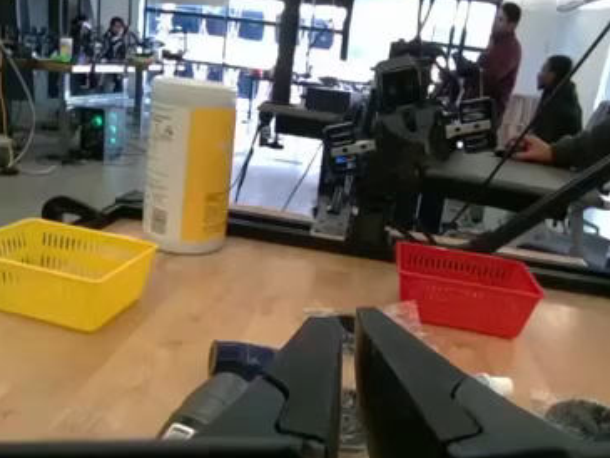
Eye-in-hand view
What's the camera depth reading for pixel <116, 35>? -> I'd say 4.04 metres.
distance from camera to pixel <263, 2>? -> Roughly 4.07 metres.
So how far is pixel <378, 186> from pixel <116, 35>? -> ~3.88 metres
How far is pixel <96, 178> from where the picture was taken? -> Around 3.84 metres.
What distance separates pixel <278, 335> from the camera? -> I'd say 0.52 metres.
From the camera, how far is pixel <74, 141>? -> That's 4.18 metres.
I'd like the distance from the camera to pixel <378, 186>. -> About 0.75 metres.
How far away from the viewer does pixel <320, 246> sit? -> Close to 0.77 metres.
